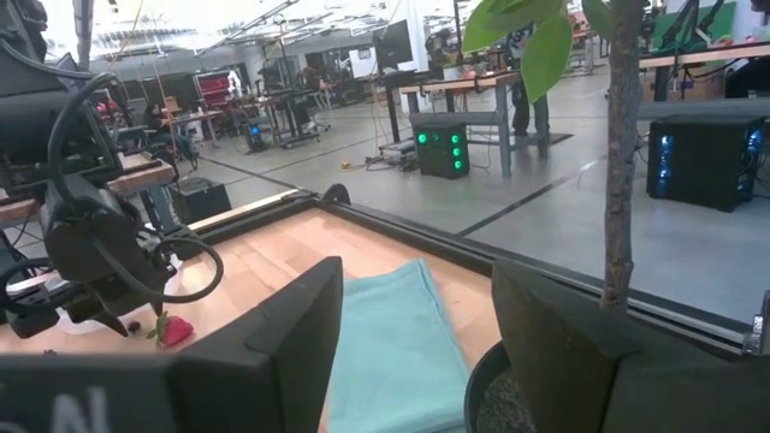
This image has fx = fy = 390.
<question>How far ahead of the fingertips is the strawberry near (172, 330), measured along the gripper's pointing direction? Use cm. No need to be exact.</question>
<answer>Approx. 28 cm.</answer>
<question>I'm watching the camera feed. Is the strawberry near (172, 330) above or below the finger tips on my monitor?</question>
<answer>The strawberry near (172, 330) appears below the finger tips in the shot.</answer>
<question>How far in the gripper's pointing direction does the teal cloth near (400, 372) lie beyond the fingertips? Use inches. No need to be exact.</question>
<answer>That'd be 7 in.</answer>
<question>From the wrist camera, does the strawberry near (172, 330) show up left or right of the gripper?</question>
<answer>The strawberry near (172, 330)? left.</answer>
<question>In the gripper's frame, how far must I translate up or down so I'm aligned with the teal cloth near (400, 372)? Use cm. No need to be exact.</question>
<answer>It's 18 cm down in the gripper's frame.</answer>
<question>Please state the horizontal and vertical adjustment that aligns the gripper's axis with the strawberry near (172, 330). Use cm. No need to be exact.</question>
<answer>Go 26 cm left and 23 cm down.</answer>
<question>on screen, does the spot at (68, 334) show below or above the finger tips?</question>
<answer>In the image, the spot at (68, 334) is below the finger tips.</answer>
